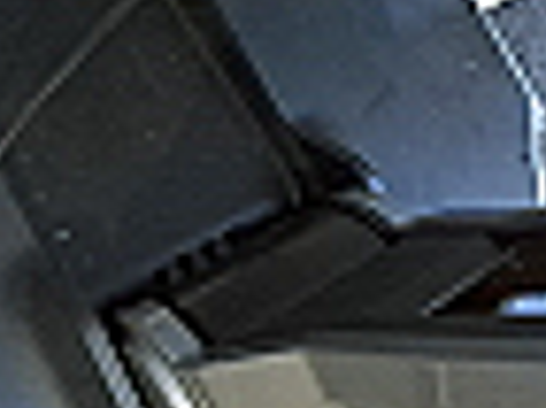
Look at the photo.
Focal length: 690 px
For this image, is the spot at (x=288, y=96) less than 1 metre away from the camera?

Yes

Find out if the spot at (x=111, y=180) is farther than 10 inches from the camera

Yes

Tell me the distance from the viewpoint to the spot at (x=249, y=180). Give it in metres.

It's 0.509 metres away.

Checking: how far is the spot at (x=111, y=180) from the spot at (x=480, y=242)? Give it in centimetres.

Somewhere around 26.1 centimetres.

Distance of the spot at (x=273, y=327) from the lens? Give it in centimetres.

Roughly 33.6 centimetres from the viewpoint.

